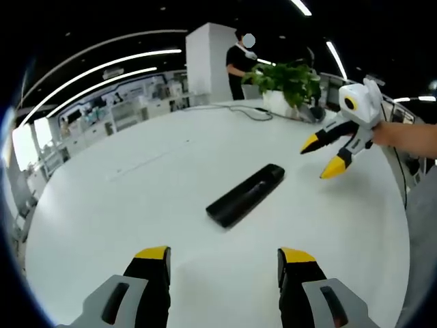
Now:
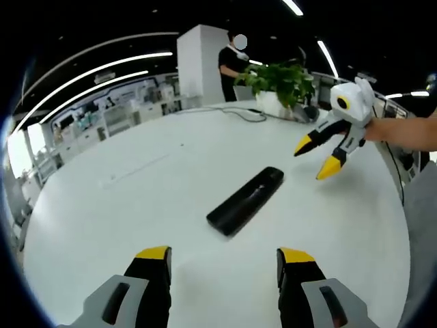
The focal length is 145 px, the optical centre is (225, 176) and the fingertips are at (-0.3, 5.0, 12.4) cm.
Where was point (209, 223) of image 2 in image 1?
[209, 215]
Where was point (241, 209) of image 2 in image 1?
[240, 204]
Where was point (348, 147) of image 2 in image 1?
[354, 148]
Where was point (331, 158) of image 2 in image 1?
[336, 158]
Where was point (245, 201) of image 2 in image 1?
[244, 196]
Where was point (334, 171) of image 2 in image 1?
[338, 171]
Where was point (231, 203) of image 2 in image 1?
[231, 197]
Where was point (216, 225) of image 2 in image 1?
[215, 217]
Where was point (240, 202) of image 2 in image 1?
[240, 197]
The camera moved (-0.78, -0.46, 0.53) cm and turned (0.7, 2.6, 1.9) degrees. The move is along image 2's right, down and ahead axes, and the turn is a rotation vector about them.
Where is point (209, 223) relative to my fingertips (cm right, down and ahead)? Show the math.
Same point in image 1: (209, 215)
Lens distortion: small
With the camera's turn undone = (209, 215) rotated by (-0.7, -2.6, -1.9) degrees = (204, 218)
Shift in x = 204 - 209 = -5 px, too small to triangulate
Depth ≈ 16.8 cm
Right of the camera ≈ -1.9 cm
Down from the camera ≈ 5.6 cm
Offset = (right, down, depth) - fingertips = (-1.9, 5.6, 16.8) - (-0.3, 5.0, 12.4) = (-1.6, 0.6, 4.4) cm
Between the fingers? no
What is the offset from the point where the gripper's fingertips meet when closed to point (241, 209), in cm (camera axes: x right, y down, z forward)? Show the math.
Same point in image 1: (240, 204)
Lens distortion: small
With the camera's turn undone = (240, 204) rotated by (-0.7, -2.6, -1.9) degrees = (234, 205)
Shift in x = 234 - 241 = -7 px, too small to triangulate
Depth ≈ 18.0 cm
Right of the camera = (x - centre x) * depth / focal length = (241 - 225) * 18.0 / 145 = 2.0 cm
Down from the camera = (y - centre y) * depth / focal length = (209 - 176) * 18.0 / 145 = 4.1 cm
Offset = (right, down, depth) - fingertips = (2.0, 4.1, 18.0) - (-0.3, 5.0, 12.4) = (2.3, -0.9, 5.6) cm
Between the fingers? no
